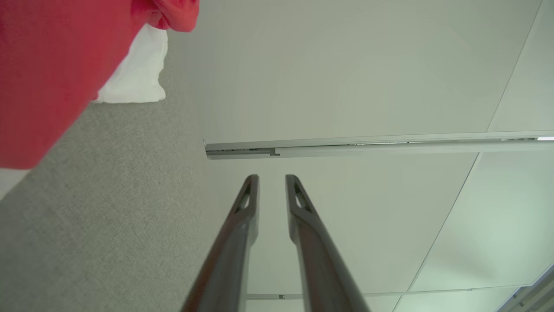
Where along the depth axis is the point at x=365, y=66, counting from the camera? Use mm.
632 millimetres
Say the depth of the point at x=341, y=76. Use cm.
64.6 centimetres
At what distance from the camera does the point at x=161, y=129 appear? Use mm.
223 millimetres
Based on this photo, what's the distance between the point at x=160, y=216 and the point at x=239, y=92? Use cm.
54.3 centimetres
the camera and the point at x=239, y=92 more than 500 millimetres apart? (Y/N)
Y
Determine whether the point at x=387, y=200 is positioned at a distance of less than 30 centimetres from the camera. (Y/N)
N
